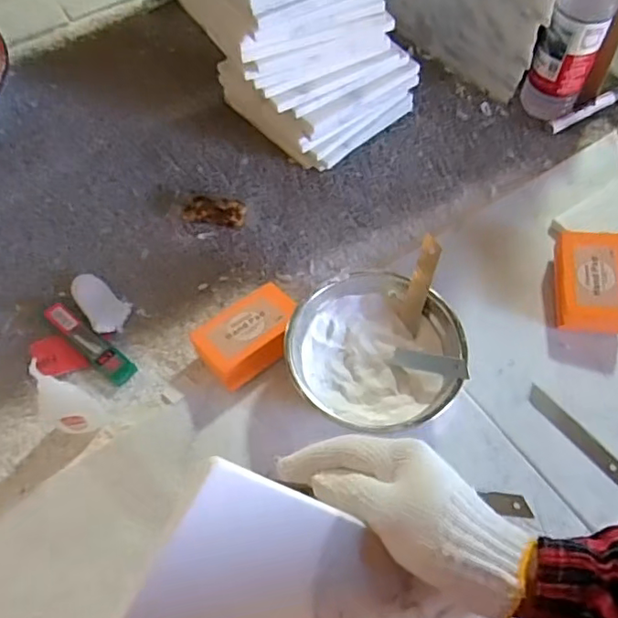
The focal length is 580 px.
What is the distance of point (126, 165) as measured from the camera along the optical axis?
2.206 ft

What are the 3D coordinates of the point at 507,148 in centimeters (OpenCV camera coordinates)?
(23.7, -19.0, 69.6)

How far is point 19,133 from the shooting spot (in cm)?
70.5

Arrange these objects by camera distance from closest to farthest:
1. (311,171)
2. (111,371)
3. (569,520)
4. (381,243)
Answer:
(569,520)
(111,371)
(381,243)
(311,171)

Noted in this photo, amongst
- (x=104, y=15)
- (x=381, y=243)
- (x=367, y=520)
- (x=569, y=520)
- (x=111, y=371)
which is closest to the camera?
(x=367, y=520)

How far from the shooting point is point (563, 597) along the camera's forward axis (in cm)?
27.4

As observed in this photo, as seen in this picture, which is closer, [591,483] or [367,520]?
[367,520]

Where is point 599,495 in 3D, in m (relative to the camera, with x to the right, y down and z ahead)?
(0.238, 0.153, 0.464)

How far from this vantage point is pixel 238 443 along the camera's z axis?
1.590ft

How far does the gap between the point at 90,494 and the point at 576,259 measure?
1.574ft

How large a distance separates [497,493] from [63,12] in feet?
2.689

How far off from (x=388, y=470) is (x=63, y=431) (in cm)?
30.9

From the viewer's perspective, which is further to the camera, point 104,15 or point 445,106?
point 104,15

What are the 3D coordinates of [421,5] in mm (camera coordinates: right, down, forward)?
(145, -388, 761)

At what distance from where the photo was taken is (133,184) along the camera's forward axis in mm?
657

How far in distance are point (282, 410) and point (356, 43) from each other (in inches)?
15.10

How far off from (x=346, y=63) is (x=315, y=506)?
1.588 ft

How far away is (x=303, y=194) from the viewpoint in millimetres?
654

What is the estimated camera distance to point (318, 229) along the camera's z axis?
627 mm

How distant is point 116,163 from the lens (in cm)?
67.4

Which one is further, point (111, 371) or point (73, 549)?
point (111, 371)

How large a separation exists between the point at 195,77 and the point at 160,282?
0.311 meters

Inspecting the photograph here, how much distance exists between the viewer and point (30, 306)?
1.897ft
